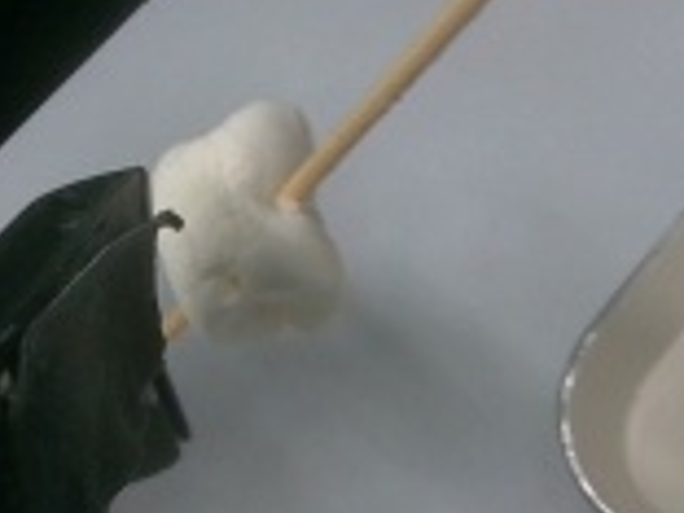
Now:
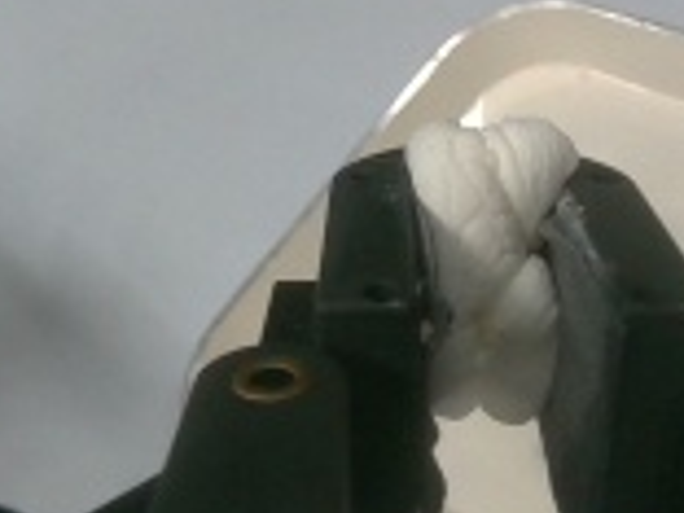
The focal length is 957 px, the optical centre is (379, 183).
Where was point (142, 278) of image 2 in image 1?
[467, 270]
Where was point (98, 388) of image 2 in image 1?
[426, 390]
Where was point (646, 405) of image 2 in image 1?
on the gripper
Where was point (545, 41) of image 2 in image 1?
out of view
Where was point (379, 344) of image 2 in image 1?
on the gripper
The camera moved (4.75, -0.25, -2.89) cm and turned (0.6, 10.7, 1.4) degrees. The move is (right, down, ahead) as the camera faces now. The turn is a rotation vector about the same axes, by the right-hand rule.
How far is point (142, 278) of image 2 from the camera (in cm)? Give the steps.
Same point in image 1: (467, 270)
Lens distortion: small
Corrected for the turn = (467, 270) rotated by (-0.6, -10.7, -1.4) degrees = (290, 280)
Shift in x = 290 - 142 = 148 px
Pixels from centre = 290 - 379 = -89 px
Depth = (focal length · move right - pixels from centre · move ahead) / shift = (957 · 4.75 - (-89) · (-2.89)) / 148 = (4545.75 - 257.21) / 148 = 4288.54 / 148 = 29.0 cm
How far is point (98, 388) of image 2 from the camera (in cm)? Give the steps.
Same point in image 1: (426, 390)
Lens distortion: small
Corrected for the turn = (426, 390) rotated by (-0.6, -10.7, -1.4) degrees = (252, 403)
Shift in x = 252 - 98 = 154 px
Pixels from centre = 252 - 379 = -127 px
Depth = (focal length · move right - pixels from centre · move ahead) / shift = (957 · 4.75 - (-127) · (-2.89)) / 154 = (4545.75 - 367.03) / 154 = 4178.72 / 154 = 27.1 cm
